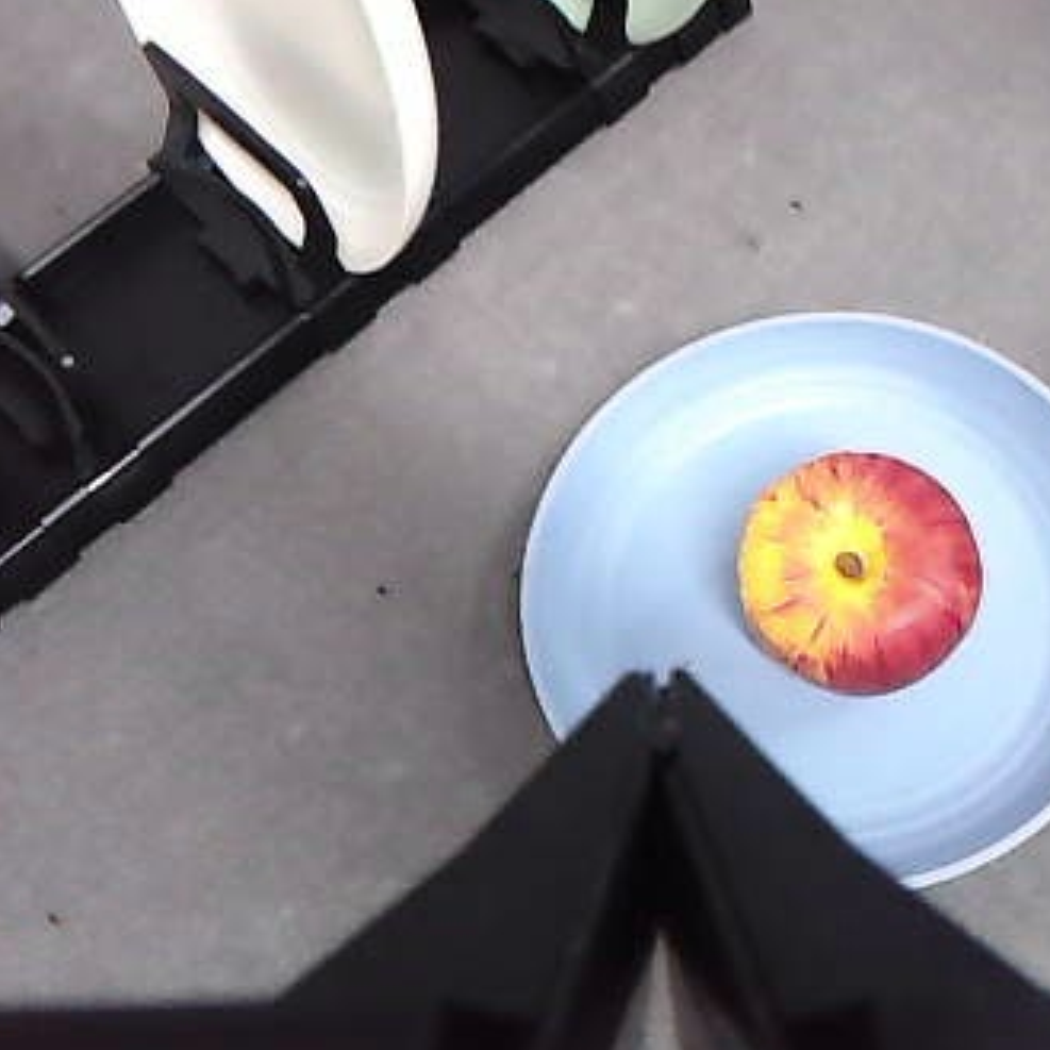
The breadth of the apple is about seventy-six millimetres.
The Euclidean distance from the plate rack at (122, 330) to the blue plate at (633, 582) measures two hundred thirty-four millimetres.
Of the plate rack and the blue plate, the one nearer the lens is the blue plate.
